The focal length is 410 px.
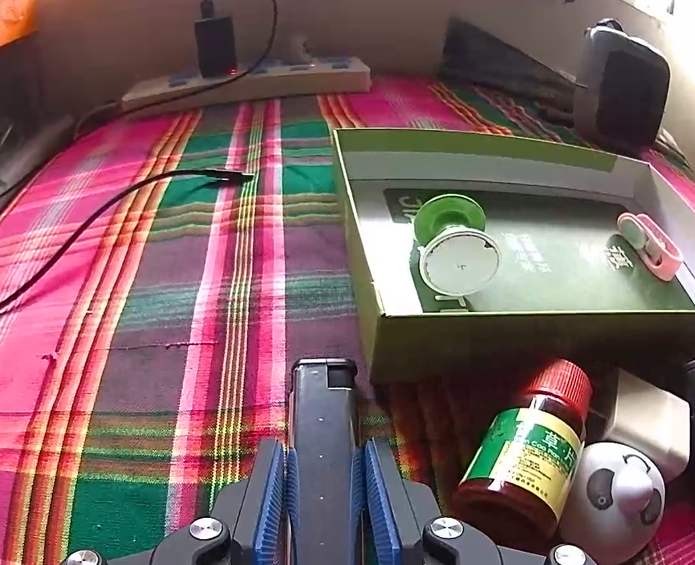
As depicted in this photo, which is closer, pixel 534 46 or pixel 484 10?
pixel 484 10

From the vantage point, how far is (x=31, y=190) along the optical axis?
263mm

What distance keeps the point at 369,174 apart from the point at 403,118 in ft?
0.408

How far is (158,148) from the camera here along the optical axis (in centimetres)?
29.5

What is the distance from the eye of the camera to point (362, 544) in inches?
3.90

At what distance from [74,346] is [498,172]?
0.256m

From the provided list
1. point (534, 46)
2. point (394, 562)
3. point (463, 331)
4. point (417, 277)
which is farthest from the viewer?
point (534, 46)

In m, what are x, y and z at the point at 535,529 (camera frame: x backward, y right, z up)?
(-0.085, 0.051, -0.062)

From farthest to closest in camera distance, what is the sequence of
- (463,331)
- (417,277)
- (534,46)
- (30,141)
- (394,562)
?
(534,46)
(30,141)
(417,277)
(463,331)
(394,562)

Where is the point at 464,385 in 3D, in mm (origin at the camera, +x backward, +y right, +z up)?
(-142, 43, -37)

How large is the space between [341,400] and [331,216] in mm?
116

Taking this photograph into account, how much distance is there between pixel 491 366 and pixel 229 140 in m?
0.256

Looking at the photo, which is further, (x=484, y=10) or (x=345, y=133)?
(x=484, y=10)

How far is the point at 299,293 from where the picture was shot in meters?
0.175

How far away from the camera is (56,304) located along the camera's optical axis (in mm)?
168

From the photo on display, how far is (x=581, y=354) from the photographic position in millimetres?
140

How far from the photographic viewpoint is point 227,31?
0.349 metres

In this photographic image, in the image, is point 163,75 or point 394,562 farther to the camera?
point 163,75

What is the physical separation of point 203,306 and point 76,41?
1.554 feet

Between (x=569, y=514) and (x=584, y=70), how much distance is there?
41.6cm

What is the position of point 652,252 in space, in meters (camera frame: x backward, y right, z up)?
(-0.203, 0.189, 0.027)

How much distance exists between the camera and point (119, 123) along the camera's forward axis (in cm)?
35.7

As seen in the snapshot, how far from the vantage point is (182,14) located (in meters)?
0.392
